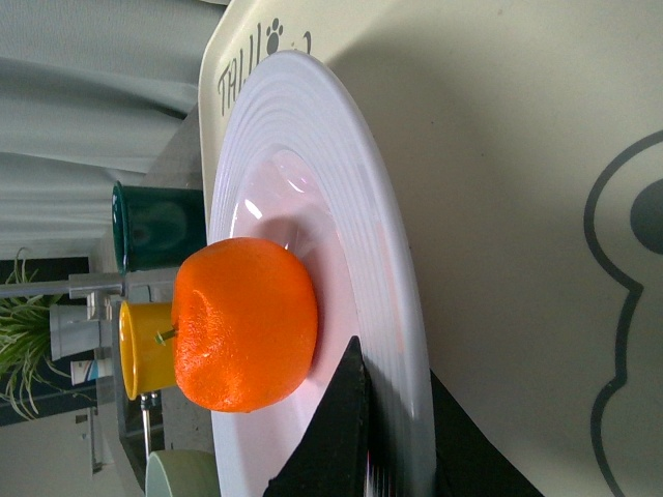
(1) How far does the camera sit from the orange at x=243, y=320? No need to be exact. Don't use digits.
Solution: fifteen centimetres
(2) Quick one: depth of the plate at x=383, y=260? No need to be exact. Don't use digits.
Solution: seven centimetres
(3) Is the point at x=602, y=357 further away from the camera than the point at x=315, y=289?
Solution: no
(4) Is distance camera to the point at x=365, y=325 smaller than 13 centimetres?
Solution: yes
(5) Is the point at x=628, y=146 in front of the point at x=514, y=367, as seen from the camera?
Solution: yes
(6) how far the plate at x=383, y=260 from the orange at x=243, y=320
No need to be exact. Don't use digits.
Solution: nine centimetres
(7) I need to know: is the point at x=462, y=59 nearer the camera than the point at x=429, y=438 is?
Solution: no
